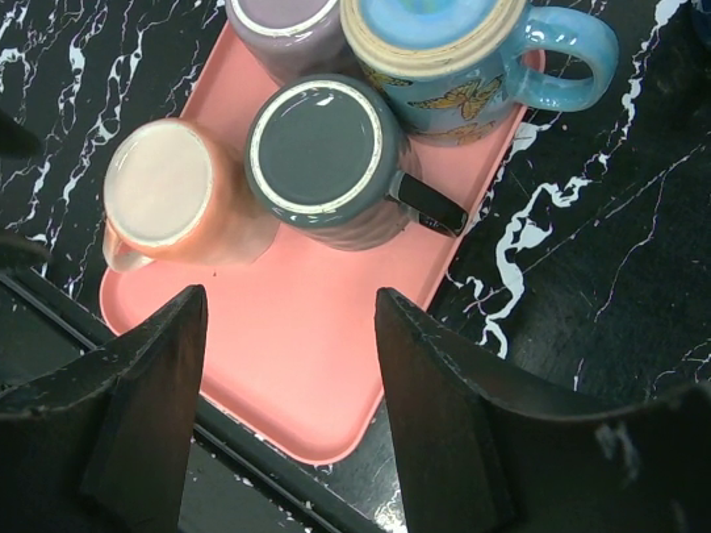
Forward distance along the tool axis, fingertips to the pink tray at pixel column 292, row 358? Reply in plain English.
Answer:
In the pointing direction, the distance still to close between the jaws and the pink tray at pixel column 292, row 358 is 0.073 metres.
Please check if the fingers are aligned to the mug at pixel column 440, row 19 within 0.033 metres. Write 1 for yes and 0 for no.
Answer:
0
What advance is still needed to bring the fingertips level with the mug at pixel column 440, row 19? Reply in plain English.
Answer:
The forward offset of the mug at pixel column 440, row 19 from the gripper's fingertips along the gripper's pointing direction is 0.130 metres.
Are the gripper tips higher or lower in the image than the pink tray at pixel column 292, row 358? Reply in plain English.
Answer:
In the image, the gripper tips appear higher than the pink tray at pixel column 292, row 358.
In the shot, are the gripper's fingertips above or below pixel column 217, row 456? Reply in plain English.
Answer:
In the shot, the gripper's fingertips are above pixel column 217, row 456.
